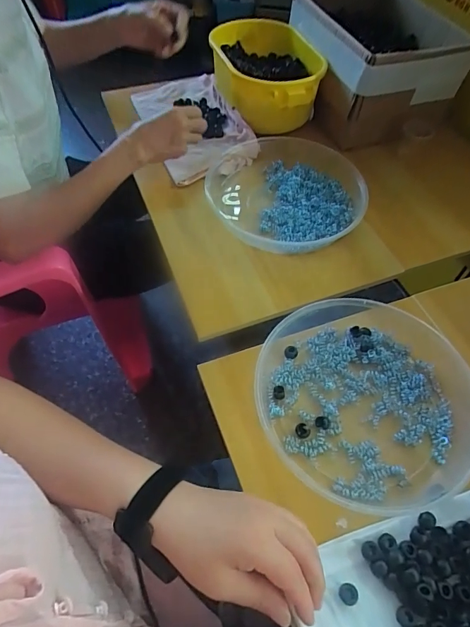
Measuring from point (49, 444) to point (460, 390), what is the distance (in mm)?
413

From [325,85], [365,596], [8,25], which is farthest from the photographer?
[325,85]

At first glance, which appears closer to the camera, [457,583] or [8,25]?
[457,583]

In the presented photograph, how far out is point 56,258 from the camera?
22.89 inches

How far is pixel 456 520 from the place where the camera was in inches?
14.77

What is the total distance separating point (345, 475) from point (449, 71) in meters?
0.614

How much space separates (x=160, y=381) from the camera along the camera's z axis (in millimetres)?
990

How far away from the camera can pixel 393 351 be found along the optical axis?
18.58 inches

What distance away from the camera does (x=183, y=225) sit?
1.899 ft

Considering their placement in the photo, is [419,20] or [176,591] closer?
[176,591]

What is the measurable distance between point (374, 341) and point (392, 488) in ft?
0.532

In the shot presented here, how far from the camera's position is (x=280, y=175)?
2.044 feet

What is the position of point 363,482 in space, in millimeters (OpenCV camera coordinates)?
(125, 165, 394)

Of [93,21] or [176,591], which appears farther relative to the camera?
[93,21]

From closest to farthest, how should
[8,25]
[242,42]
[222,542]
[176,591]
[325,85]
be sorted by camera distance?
1. [222,542]
2. [176,591]
3. [8,25]
4. [325,85]
5. [242,42]

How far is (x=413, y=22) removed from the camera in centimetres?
77.1

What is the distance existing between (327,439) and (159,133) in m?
0.465

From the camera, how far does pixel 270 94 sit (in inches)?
24.37

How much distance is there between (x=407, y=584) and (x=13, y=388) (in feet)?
1.274

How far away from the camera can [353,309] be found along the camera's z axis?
0.488m

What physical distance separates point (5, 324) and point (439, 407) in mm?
706

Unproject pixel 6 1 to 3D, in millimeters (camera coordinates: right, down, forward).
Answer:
(-276, -377, 487)

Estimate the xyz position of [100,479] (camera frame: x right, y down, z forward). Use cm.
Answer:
(-11.1, 13.7, 33.3)
